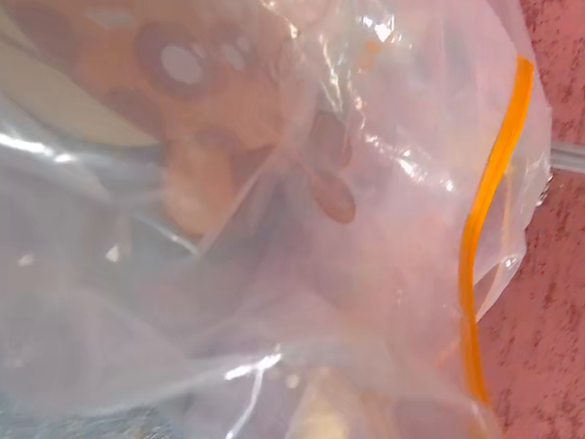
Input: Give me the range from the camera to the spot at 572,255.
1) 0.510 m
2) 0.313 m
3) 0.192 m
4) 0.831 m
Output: 4
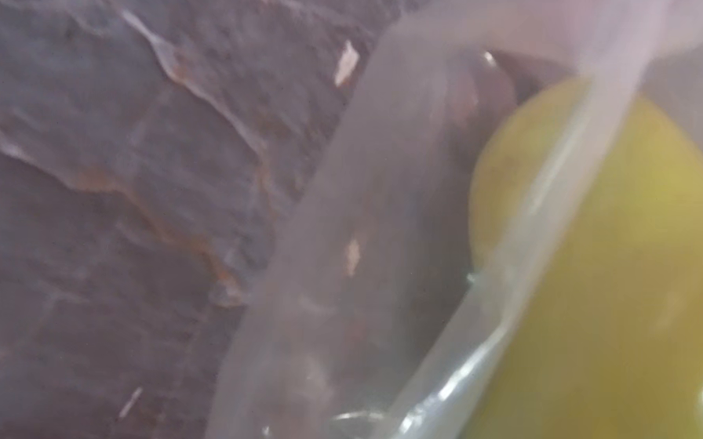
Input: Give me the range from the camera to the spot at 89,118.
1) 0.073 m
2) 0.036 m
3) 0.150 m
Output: 1
